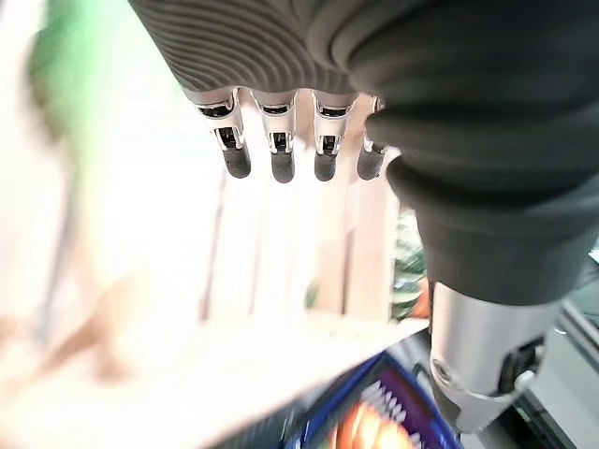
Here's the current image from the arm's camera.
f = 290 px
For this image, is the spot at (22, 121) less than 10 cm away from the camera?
nope

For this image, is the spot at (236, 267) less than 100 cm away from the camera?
yep

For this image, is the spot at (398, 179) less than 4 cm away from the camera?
nope

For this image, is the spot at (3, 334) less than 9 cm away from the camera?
nope

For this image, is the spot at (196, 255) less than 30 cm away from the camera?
nope

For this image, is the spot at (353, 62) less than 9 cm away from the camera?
yep

